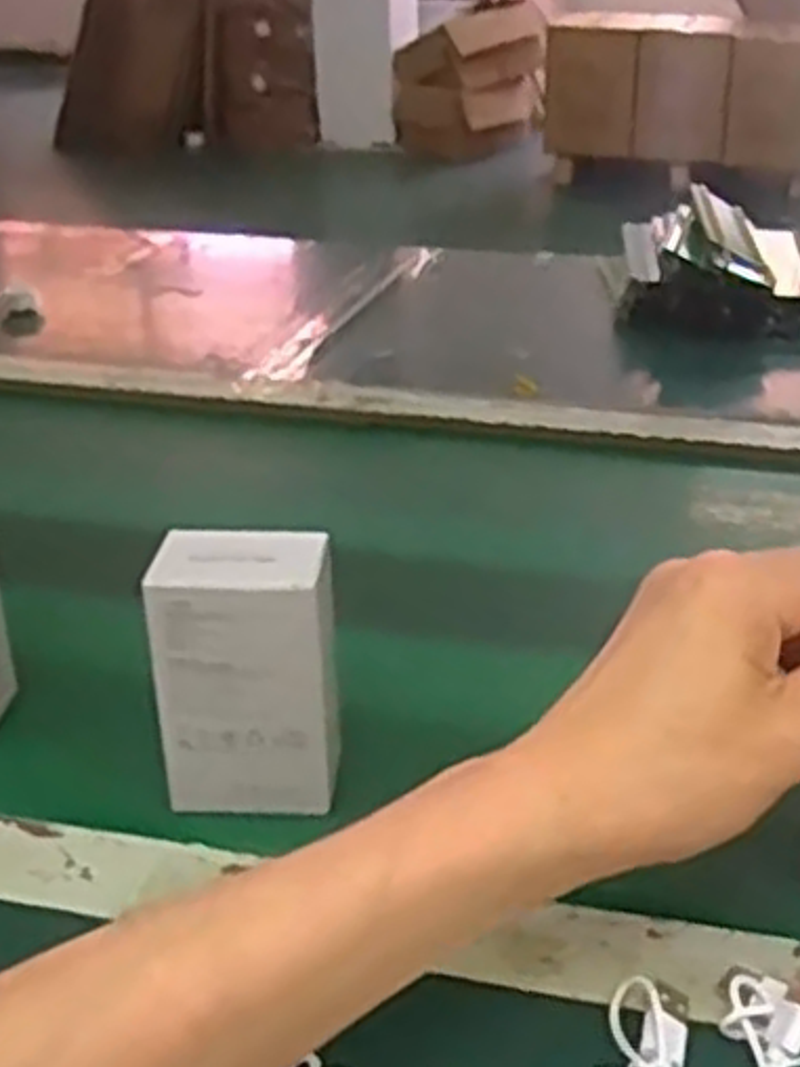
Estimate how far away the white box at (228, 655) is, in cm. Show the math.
Opposite edges: (234, 532), (248, 816)
Physical size: about 10.9 cm
Apparent size = sqrt((248 - 234)^2 + (816 - 532)^2) = 284 px
Focal length: about 1250 px
Distance from the camera = focal length * physical size / apparent size = 1250 * 10.9 / 284 = 48.0 cm
